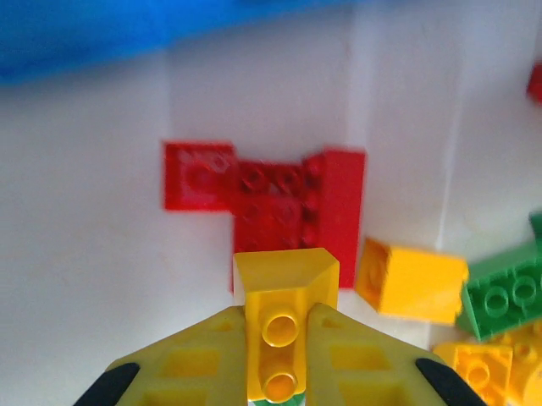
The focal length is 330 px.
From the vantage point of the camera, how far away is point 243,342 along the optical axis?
7.1cm

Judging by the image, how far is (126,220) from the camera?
0.167m

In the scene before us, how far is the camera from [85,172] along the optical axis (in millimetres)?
164

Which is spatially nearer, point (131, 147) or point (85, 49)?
point (85, 49)

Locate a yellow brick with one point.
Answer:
(285, 271)

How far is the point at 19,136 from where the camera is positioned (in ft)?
0.524

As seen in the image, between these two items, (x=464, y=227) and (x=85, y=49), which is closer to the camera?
(x=85, y=49)

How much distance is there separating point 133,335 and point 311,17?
188 mm

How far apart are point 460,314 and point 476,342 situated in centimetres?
3.0

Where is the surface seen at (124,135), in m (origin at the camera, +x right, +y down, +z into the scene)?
(-0.073, -0.033, 0.165)

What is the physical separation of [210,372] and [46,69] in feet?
0.449

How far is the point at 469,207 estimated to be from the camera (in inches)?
7.29

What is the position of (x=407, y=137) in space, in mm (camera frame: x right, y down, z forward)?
(74, -35, 179)

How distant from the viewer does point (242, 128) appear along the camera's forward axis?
0.170 m

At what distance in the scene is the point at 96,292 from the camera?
167 mm

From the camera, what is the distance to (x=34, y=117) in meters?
0.160

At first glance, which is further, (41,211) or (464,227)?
(464,227)

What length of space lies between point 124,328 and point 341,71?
0.174m
